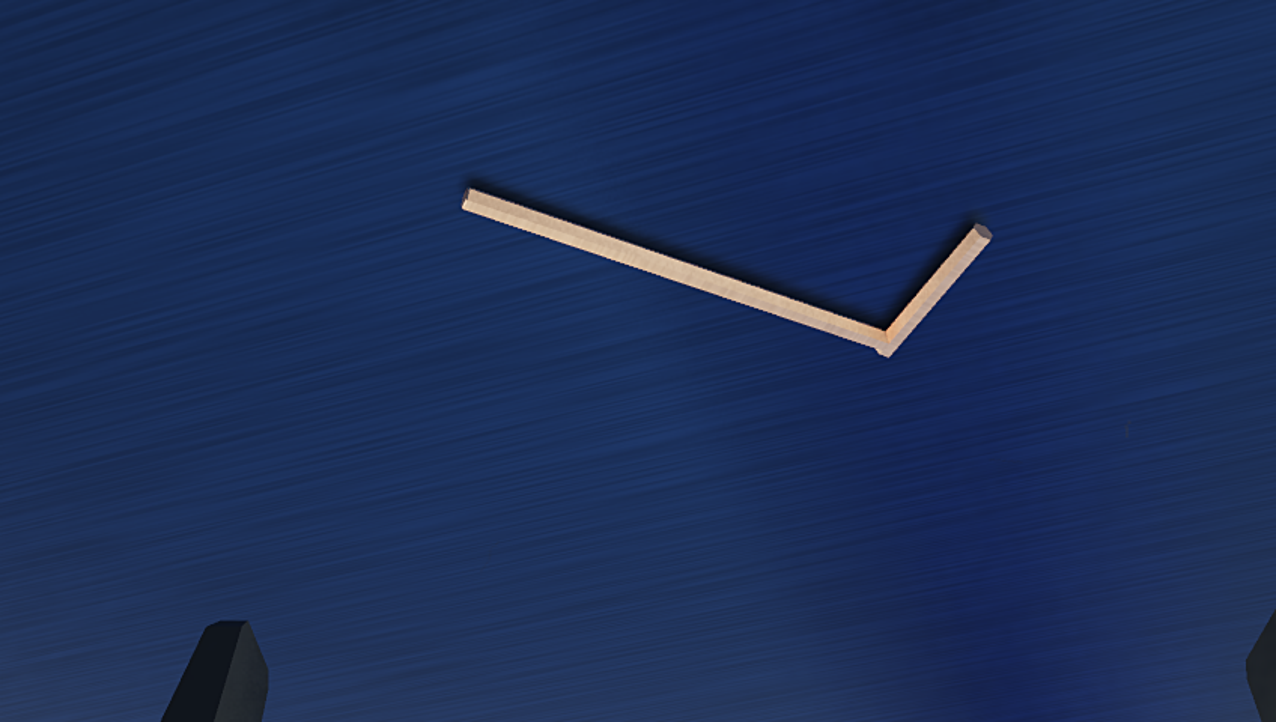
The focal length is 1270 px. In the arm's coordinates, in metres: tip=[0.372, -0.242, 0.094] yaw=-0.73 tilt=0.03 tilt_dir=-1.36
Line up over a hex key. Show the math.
Hex key: pixel (733, 285)
Where the gripper would land: (712, 232)
Error right in the picture ≈ 0.003 m
Error up in the picture ≈ -0.008 m
Picture right, in the arm's axes = (cos(yaw), sin(yaw)) = (cos(-0.73), sin(-0.73)) = (0.745, -0.667)
Picture up, in the arm's axes = (-sin(yaw), cos(yaw)) = (0.667, 0.745)
Move = error right × picture right + error up × picture up = 0.003 × (0.745, -0.667) + (-0.008) × (0.667, 0.745) = (-0.003, -0.008) m
Target = tip + move = (0.372, -0.242) + (-0.003, -0.008) = (0.369, -0.250) m
Distance to move = √((-0.003)² + (-0.008)²) = 0.009 m
Lined up before the move (within 0.02 m)? 0.009 < 0.02, so yes
